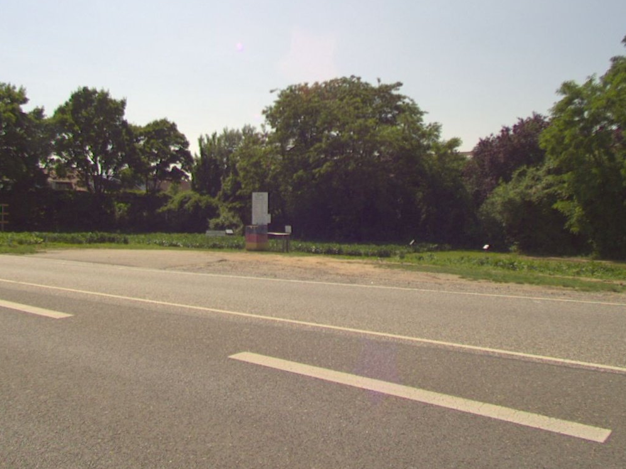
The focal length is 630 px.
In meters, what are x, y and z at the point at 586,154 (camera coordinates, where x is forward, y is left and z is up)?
(40.78, -17.25, 5.03)

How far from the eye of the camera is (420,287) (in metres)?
12.9

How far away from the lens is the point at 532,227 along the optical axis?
148ft

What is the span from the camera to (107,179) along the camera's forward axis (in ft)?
216

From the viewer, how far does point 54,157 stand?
68203mm

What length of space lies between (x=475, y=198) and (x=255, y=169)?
1911 cm

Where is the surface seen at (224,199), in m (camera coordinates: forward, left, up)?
(69.97, 9.95, 3.90)

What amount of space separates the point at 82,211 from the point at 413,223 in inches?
1334

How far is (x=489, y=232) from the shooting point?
47748mm

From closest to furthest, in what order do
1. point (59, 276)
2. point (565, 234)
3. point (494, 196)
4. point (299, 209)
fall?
point (59, 276) → point (565, 234) → point (494, 196) → point (299, 209)

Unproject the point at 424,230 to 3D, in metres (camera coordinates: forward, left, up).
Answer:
(52.35, -9.09, 0.43)

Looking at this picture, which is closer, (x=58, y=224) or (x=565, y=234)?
(x=565, y=234)

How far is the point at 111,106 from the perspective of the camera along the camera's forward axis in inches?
2508

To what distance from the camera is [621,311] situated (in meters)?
9.25

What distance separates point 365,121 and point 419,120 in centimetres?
933

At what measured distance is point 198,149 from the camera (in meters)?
78.2

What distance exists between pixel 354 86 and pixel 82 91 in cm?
2847

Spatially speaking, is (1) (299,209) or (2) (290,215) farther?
(2) (290,215)

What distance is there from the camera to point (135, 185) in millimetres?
64139

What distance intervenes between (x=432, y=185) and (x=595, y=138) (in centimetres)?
1417

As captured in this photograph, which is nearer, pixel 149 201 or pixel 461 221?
pixel 461 221

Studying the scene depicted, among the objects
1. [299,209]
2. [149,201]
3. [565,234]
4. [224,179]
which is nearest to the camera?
[565,234]

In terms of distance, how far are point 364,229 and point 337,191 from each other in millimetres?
4095
